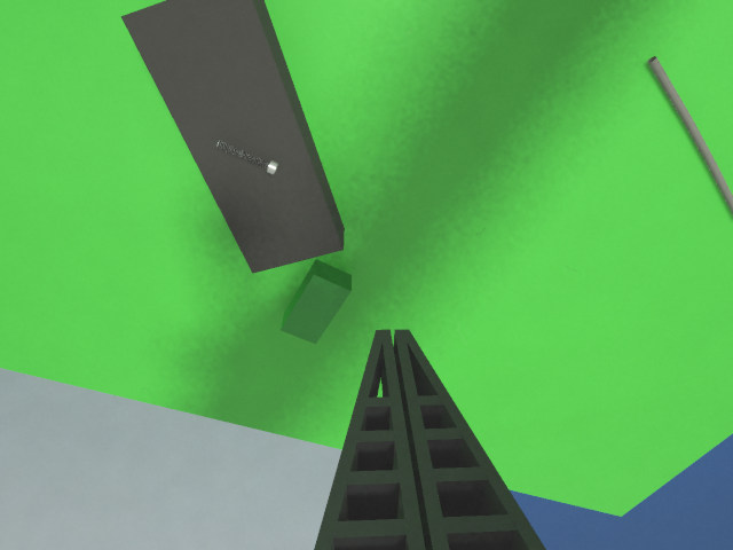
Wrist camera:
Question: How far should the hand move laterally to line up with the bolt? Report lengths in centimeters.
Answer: Approximately 5.5 cm left.

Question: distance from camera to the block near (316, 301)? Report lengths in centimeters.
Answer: The camera is 28.1 cm from the block near (316, 301).

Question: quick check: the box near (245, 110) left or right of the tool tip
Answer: left

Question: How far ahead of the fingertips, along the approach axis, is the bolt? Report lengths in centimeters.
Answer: About 13.2 cm.

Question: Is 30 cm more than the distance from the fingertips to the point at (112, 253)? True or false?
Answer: true

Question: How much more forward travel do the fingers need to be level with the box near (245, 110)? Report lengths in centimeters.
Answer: 13.7 cm.

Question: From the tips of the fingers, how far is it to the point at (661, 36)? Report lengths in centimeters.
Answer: It measures 22.1 cm.

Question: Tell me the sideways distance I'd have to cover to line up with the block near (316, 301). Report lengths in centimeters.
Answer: 3.1 cm left, roughly.

